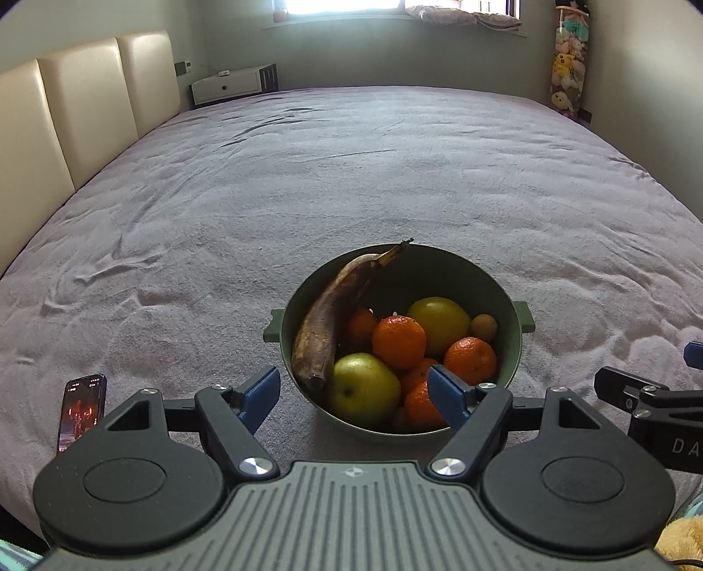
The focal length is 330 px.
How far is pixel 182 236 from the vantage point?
501 mm

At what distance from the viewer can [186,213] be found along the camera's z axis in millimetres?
559

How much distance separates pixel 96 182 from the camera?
2.645ft

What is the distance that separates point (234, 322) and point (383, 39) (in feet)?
7.326

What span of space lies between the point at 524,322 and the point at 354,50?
2263 millimetres

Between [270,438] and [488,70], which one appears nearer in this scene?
[270,438]

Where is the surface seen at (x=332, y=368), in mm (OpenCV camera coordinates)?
(-16, 55, 239)

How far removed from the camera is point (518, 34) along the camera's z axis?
5.181 feet

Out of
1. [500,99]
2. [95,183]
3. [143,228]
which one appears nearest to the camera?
[143,228]

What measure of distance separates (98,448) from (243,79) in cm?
211.8

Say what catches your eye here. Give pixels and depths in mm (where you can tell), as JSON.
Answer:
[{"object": "yellow lemon", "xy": [439, 323], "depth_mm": 286}, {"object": "phone", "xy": [81, 410]}, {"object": "wrinkled mauve blanket", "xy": [351, 175], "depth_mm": 620}, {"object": "cream padded headboard", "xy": [88, 101]}, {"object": "small kiwi", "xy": [484, 327], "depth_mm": 277}, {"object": "green apple", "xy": [362, 388], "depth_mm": 239}]

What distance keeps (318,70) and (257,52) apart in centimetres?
46.4

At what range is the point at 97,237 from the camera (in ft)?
1.761

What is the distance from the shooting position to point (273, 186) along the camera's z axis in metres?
0.607

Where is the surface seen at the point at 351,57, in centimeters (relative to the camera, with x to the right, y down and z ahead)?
(-1.4, -160.0, 180.7)

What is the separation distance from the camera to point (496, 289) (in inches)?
11.09

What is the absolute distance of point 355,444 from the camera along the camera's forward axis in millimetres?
259

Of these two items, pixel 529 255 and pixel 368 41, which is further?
pixel 368 41
